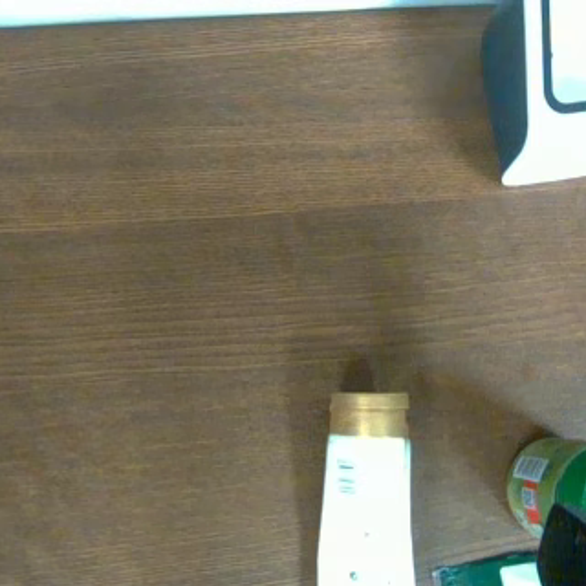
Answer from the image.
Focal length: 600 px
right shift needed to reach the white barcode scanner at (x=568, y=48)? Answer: yes
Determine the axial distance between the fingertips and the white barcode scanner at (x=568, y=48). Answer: Moving straight along its axis, the tool tip reaches the level of the white barcode scanner at (x=568, y=48) after 326 millimetres.
